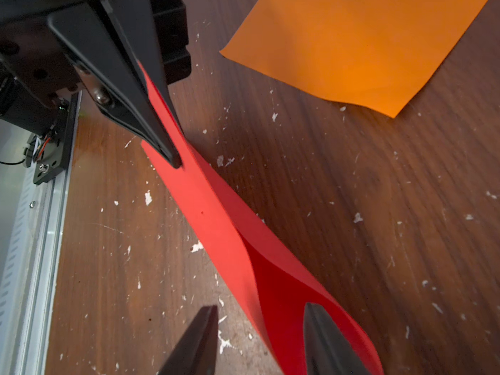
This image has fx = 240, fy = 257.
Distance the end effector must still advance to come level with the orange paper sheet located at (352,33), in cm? 15.3 cm.
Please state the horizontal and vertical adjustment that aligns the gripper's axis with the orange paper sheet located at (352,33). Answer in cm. 7.8 cm right, 10.1 cm up.
